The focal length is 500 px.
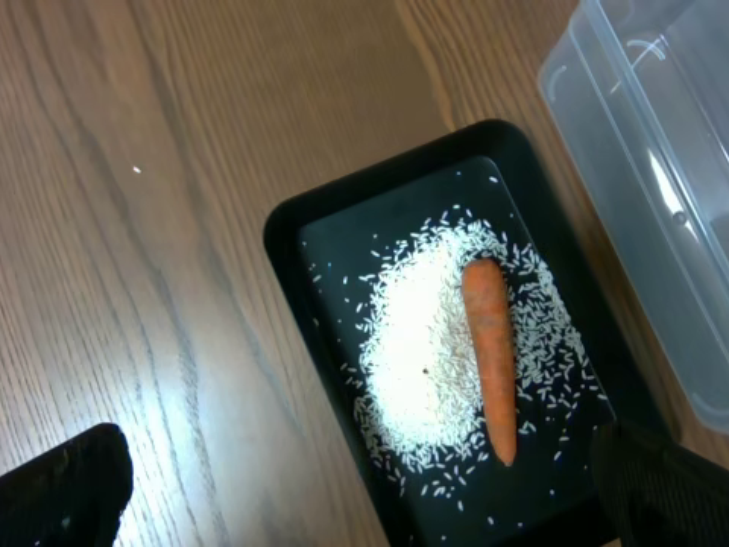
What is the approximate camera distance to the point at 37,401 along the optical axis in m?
0.327

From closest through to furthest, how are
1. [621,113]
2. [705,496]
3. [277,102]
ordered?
[705,496], [621,113], [277,102]

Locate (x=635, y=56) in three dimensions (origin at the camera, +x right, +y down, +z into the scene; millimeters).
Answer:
(211, -169, 384)

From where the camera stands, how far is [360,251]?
0.350m

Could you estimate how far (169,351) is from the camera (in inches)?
13.25

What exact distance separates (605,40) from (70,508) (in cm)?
32.2

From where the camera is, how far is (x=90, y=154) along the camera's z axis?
1.155 feet

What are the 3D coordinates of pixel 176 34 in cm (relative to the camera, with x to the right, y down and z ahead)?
(-14.1, -18.0, 36.7)

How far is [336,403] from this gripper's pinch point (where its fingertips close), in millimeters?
241

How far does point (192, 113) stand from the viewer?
1.179 feet

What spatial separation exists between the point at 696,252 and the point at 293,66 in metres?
0.294

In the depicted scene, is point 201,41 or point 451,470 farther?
point 201,41

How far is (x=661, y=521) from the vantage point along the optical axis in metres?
0.078

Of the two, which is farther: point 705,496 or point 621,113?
point 621,113

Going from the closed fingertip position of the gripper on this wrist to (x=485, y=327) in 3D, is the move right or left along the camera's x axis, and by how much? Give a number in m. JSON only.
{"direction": "right", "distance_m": 0.081}

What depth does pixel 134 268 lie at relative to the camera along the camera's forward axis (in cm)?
34.3

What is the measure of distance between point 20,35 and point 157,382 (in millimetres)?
278

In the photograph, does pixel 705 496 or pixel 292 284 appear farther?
pixel 292 284

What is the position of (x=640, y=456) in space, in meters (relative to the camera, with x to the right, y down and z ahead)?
(0.044, 0.029, 0.078)

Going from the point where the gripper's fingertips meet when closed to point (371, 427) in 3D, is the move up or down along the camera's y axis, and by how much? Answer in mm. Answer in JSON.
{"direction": "down", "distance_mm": 71}

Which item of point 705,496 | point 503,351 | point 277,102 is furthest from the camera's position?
point 277,102

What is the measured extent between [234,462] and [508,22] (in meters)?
0.383

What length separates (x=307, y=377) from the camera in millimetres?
339

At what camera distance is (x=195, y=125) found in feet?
1.176

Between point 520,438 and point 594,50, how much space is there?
25.2cm

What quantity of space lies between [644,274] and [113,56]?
411mm

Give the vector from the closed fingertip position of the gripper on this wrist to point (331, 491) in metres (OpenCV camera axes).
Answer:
(-0.020, 0.113, 0.235)
